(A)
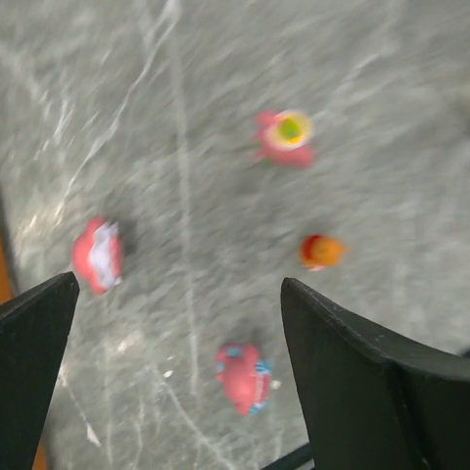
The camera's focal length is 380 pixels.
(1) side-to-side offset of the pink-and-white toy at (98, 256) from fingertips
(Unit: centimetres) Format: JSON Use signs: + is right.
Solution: {"right_cm": -6.4}
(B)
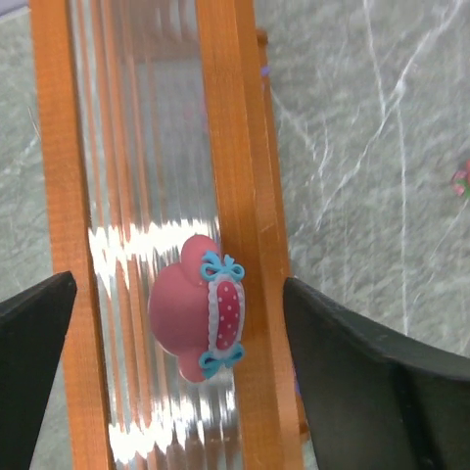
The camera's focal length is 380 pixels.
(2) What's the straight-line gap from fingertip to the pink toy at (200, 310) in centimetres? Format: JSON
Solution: {"estimate_cm": 1.6}
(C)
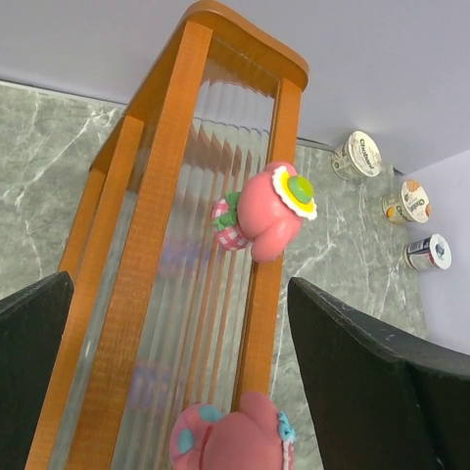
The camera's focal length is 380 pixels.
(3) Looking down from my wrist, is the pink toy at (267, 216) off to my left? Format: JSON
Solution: {"estimate": false}
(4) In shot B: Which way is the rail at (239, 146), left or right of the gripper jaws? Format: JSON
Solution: {"estimate": "right"}
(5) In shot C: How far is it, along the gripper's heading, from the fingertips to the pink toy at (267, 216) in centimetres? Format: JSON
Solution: {"estimate_cm": 5.7}
